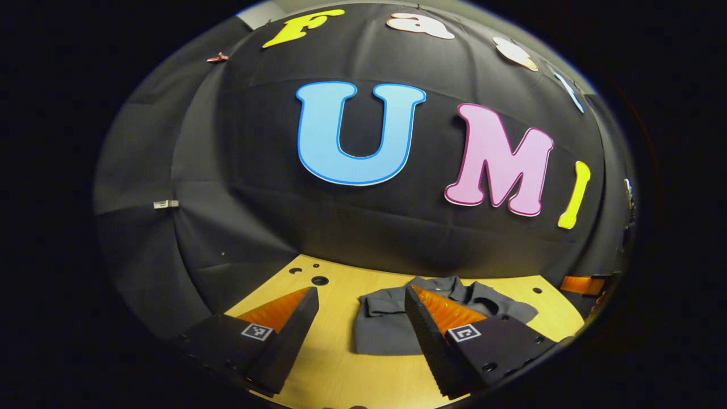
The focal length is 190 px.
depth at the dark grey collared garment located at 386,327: 34.4 cm
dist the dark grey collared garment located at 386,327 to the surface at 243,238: 57.4 cm
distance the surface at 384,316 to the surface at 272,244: 48.0 cm
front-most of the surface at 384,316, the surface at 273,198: the surface at 384,316
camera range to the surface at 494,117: 33.2 cm
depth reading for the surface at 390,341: 29.3 cm
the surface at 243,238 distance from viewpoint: 55.9 cm
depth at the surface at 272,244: 60.9 cm
